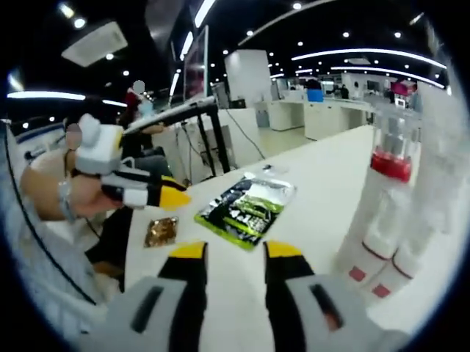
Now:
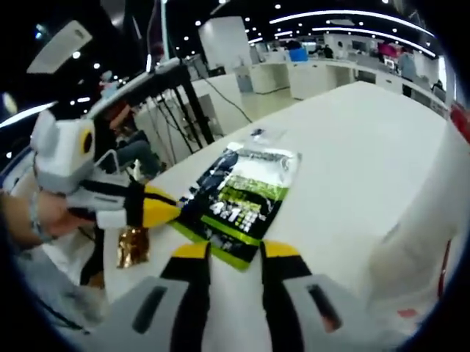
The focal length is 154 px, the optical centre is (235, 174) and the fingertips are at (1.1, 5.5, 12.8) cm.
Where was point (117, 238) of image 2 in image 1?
[148, 223]
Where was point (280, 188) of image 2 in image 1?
[278, 205]
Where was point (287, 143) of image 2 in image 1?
[289, 177]
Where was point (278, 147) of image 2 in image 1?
[281, 180]
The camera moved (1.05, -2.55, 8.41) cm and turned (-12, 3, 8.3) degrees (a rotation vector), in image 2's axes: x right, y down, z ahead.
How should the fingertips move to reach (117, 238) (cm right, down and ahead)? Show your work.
In image 1: (148, 223)
Lens distortion: too large to triangulate
Estimated depth ≈ 16.9 cm
Right of the camera ≈ -18.0 cm
Down from the camera ≈ 9.8 cm
Offset = (right, down, depth) - fingertips = (-18.0, 9.8, 16.9) - (1.1, 5.5, 12.8) = (-19.1, 4.3, 4.1) cm
Would closing now pinch that exact spot? no
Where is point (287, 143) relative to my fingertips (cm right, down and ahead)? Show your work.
In image 1: (289, 177)
Lens distortion: small
With the camera's turn undone = (289, 177) rotated by (12, -3, -8.3) degrees = (279, 137)
Parallax in x = 279 - 287 = -8 px, too small to triangulate
Estimated depth ≈ 23.1 cm
Right of the camera ≈ 8.2 cm
Down from the camera ≈ -5.0 cm
Offset = (right, down, depth) - fingertips = (8.2, -5.0, 23.1) - (1.1, 5.5, 12.8) = (7.1, -10.5, 10.3) cm
Would closing now pinch that exact spot? no
